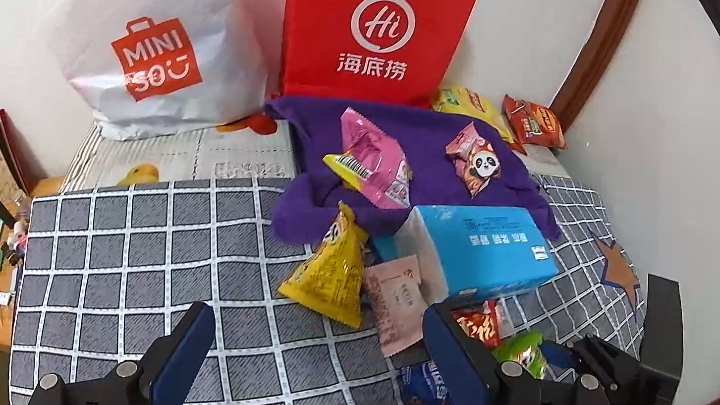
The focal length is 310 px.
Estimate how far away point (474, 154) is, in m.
0.353
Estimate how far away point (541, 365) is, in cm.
16.2
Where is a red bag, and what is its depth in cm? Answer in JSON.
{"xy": [377, 11], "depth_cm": 29.9}
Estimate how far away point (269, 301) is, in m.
0.239
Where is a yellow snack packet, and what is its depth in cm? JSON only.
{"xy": [325, 284], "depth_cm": 22.6}
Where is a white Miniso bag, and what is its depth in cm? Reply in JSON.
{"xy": [143, 22], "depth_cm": 21.9}
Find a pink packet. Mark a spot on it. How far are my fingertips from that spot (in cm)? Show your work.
Where the fingertips would meet: at (318, 304), depth ≈ 13.1 cm
Pink packet: at (391, 284), depth ≈ 24.5 cm
Forward = object depth - fingertip depth = 24.5 - 13.1 = 11.4 cm
Right of the fingertips ≈ 6.1 cm
Down from the fingertips ≈ 1.4 cm
Total distance = √(forward² + right² + down²) = √(11.4² + 6.1² + 1.4²) = 13.0 cm
